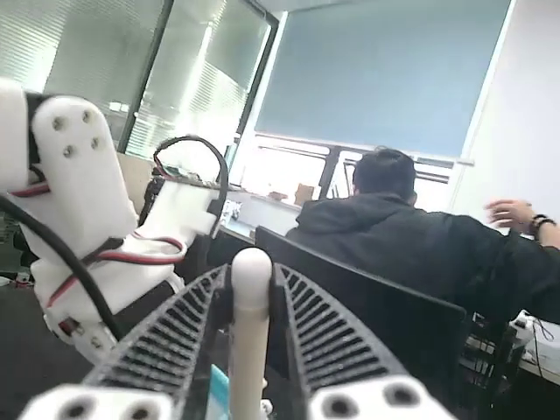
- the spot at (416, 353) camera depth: 0.64 meters
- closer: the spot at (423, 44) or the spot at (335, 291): The spot at (335, 291)
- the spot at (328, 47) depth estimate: 2.67 meters
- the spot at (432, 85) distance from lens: 2.15 meters
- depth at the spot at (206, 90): 3.00 meters
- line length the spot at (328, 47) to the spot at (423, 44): 0.67 meters
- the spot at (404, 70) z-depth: 2.27 meters
